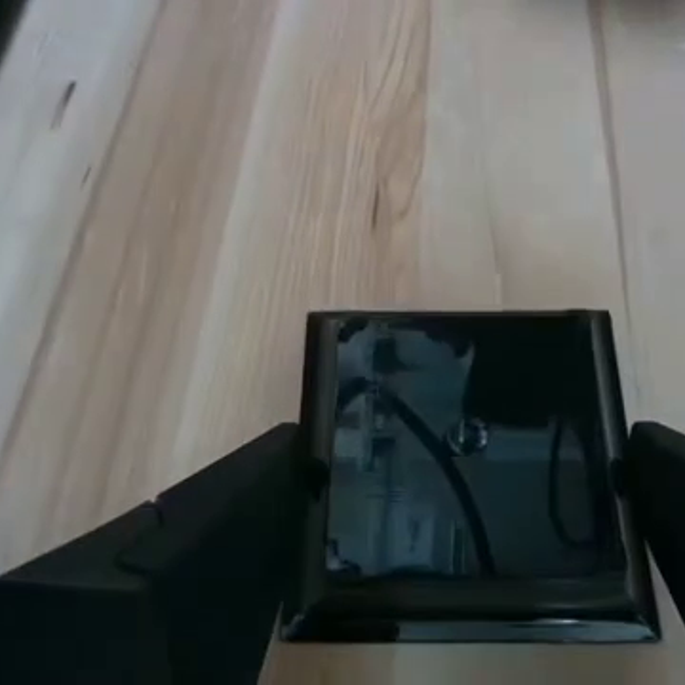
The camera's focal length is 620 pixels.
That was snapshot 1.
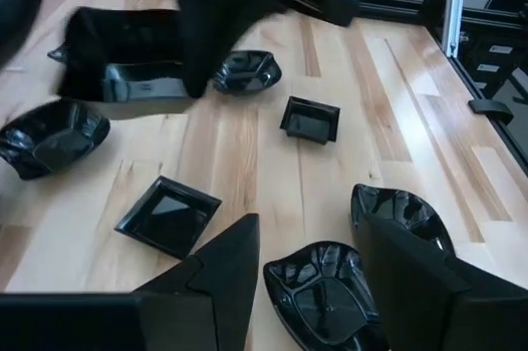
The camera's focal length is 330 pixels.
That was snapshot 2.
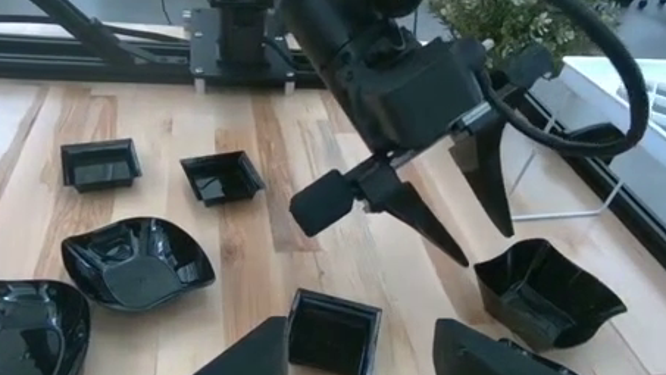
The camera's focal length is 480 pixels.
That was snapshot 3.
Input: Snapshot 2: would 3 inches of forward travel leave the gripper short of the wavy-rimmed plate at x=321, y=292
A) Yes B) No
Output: A
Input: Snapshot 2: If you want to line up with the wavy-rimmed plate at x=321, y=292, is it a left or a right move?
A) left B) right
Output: B
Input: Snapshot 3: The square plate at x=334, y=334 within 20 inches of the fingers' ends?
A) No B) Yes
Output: B
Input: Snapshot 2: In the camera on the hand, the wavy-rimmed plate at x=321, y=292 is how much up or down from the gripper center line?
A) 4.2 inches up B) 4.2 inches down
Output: B
